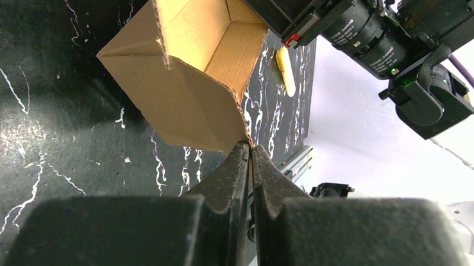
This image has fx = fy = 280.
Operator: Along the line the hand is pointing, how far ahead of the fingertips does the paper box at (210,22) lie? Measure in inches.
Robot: about 6.8in
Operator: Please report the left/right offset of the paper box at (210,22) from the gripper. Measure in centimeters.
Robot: left: 4.2cm
